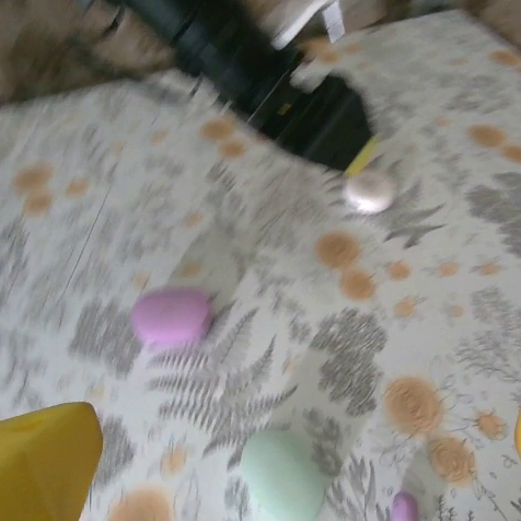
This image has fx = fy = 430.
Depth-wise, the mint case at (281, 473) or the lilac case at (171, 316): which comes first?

The mint case, by the look of it.

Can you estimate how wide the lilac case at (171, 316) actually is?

Probably around 2.4 in.

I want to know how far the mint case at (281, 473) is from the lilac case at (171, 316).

Straight line: 5.4 in.

